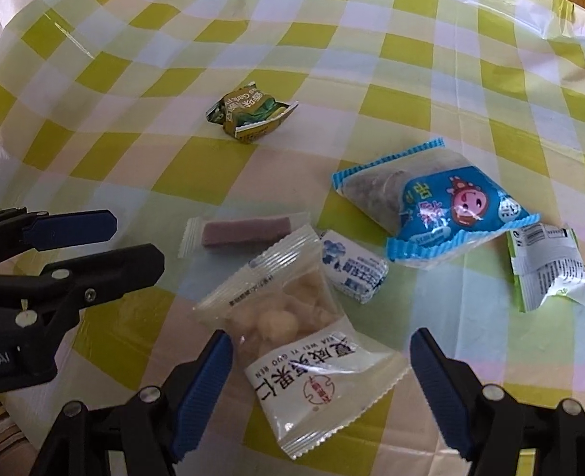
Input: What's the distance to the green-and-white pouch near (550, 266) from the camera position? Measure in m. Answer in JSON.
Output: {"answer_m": 0.108}
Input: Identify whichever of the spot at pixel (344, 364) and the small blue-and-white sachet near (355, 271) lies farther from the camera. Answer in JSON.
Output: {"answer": "small blue-and-white sachet near (355, 271)"}
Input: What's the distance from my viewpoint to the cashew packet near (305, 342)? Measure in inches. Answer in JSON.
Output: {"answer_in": 4.2}
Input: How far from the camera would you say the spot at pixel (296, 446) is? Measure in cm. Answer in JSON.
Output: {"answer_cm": 9.2}
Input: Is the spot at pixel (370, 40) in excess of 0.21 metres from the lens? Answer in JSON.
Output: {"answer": true}
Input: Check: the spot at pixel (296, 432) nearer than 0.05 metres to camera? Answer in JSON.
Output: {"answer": false}
